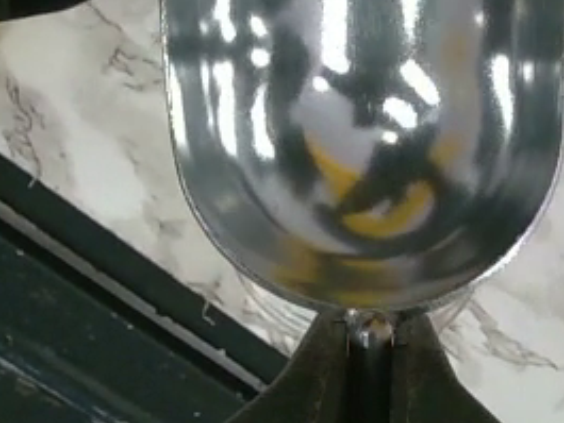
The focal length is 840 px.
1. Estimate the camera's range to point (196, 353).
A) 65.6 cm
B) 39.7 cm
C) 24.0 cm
B
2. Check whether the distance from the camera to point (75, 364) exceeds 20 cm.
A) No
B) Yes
B
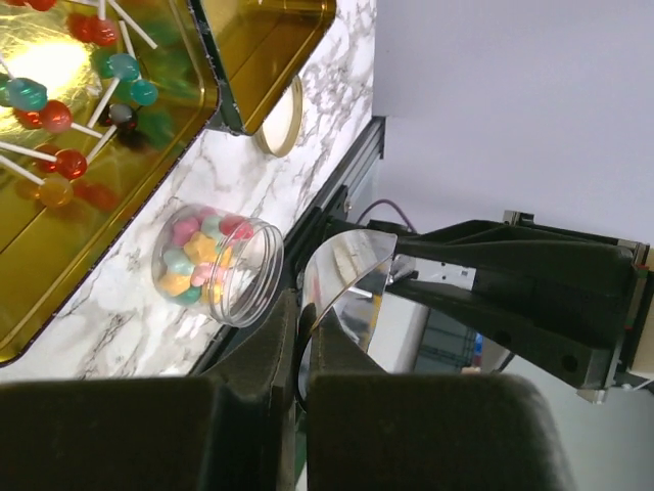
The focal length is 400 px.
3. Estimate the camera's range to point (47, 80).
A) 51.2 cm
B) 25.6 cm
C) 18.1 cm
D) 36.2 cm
C
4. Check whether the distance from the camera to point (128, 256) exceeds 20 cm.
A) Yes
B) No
A
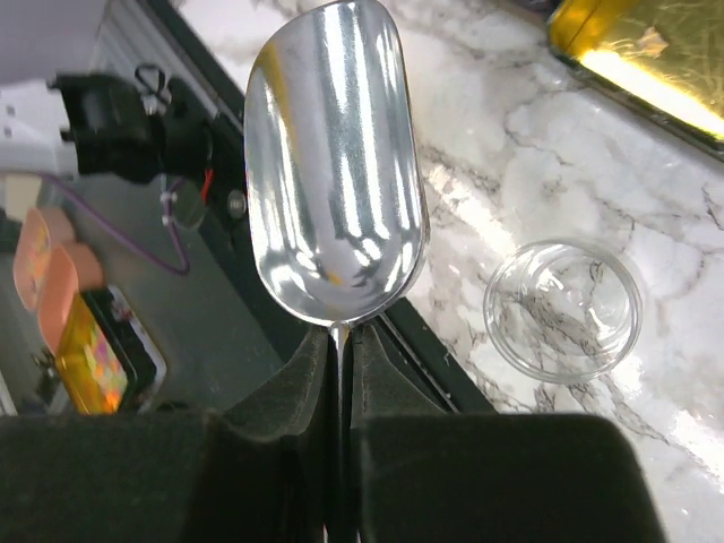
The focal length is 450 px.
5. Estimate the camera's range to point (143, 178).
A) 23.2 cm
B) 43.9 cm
B
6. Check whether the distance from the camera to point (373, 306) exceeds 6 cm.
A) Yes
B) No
A
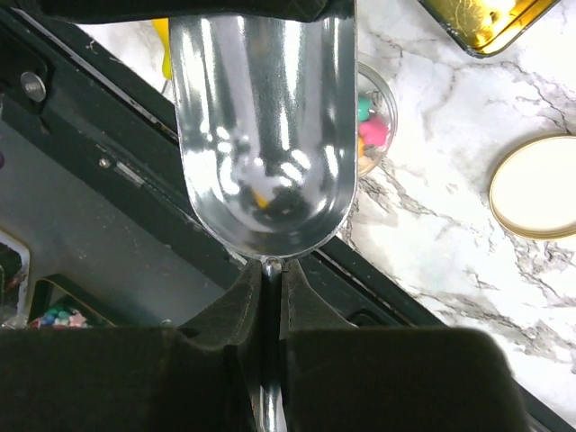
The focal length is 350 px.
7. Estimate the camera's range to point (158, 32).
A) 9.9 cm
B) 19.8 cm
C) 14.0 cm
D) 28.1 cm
D
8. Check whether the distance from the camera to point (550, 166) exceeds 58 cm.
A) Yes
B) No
B
